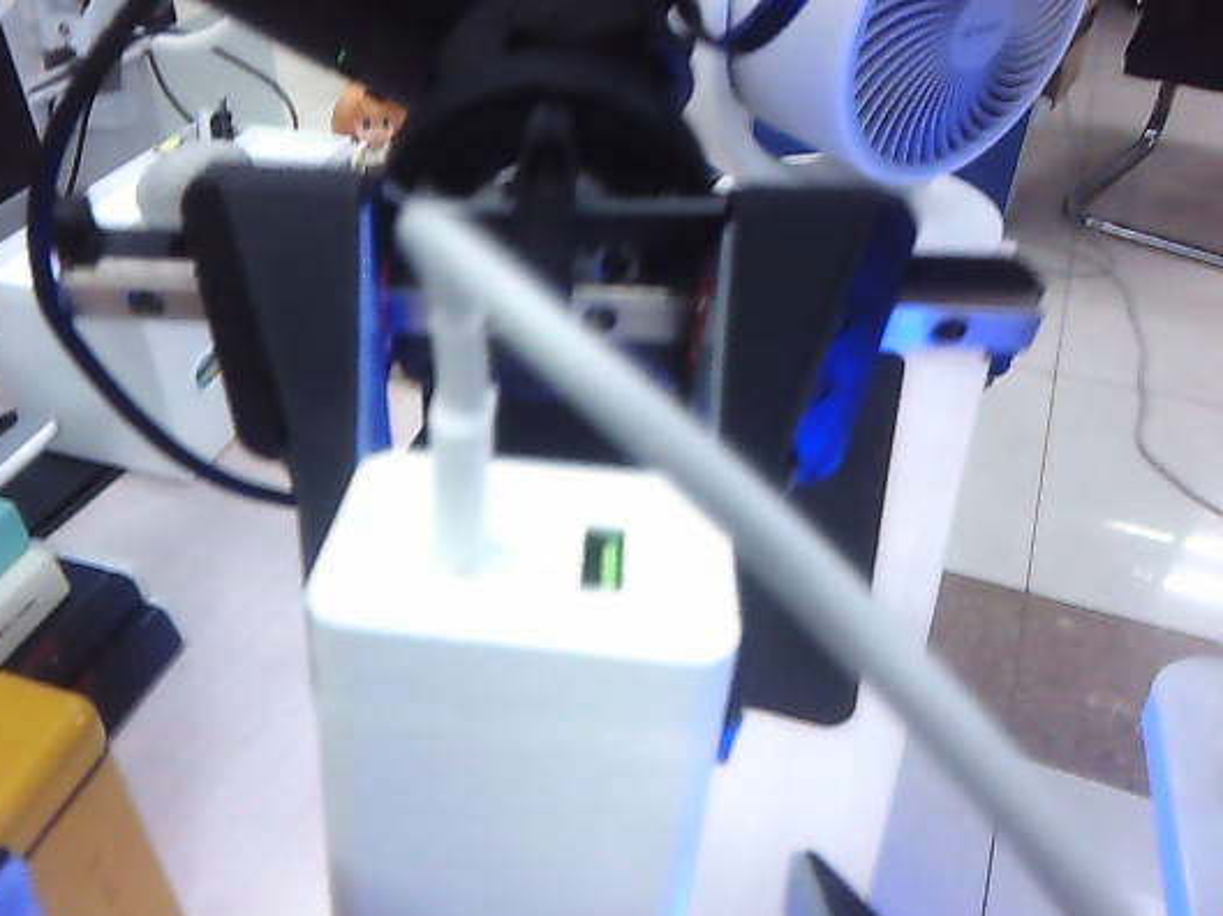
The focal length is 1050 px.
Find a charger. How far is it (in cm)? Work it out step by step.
Position in the image: (523, 745)
Endpoints: (320, 725), (720, 725)
Apparent size = 720 − 320 = 400 px
Actual size ≈ 3.9 cm
Depth = focal length × actual size / apparent size = 1050 × 3.9 / 400 = 10.2 cm
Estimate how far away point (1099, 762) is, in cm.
124.9
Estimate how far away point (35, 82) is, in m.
0.671
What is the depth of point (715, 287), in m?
0.153
